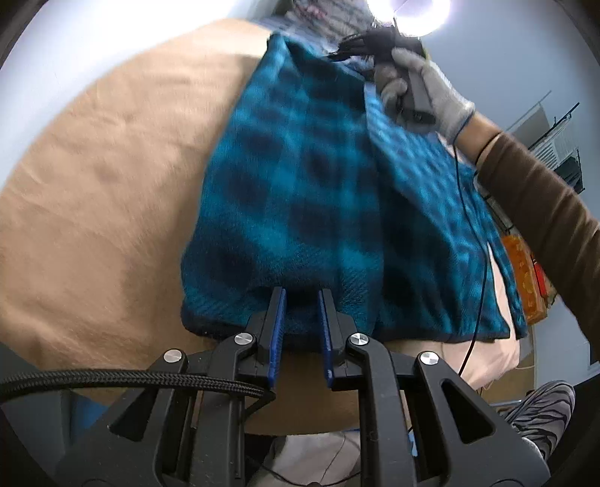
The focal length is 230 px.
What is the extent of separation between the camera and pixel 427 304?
0.654 ft

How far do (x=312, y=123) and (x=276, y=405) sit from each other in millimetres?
260

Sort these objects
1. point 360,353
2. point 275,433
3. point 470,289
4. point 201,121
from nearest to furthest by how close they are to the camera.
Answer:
point 360,353
point 275,433
point 201,121
point 470,289

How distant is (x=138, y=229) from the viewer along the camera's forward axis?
4.79 inches

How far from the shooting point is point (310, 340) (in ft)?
0.421

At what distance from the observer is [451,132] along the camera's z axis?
0.708ft

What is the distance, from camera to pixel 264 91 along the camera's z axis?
21.4 centimetres

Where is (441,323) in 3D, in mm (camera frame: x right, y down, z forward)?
(150, 90, 199)

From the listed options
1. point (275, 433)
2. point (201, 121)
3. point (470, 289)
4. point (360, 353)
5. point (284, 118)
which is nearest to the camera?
point (360, 353)

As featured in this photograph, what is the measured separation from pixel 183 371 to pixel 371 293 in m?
0.126

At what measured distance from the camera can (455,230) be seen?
0.317m

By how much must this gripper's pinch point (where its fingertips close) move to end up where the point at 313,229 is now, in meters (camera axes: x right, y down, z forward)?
(0.010, -0.041, 0.034)

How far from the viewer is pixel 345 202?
18.8cm

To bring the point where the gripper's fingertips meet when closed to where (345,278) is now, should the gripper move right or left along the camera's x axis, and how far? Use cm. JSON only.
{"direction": "right", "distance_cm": 3.0}

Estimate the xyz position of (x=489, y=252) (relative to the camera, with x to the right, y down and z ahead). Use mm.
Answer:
(433, 32, 396)

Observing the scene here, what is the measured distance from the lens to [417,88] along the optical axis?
22.3cm

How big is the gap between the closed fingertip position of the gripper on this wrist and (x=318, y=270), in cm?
2.4

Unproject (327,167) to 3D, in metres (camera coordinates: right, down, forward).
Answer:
(0.025, -0.065, 0.203)

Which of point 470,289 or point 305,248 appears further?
point 470,289

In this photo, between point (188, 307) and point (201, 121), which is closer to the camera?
point (188, 307)

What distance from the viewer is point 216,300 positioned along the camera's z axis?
0.116 metres

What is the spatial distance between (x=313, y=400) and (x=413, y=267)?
15.4 centimetres

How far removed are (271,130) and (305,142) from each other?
1.45 inches

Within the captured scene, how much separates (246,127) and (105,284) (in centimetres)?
15.9

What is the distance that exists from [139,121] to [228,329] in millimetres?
187

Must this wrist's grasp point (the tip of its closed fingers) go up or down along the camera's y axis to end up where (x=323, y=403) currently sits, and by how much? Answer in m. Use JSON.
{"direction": "down", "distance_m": 0.080}
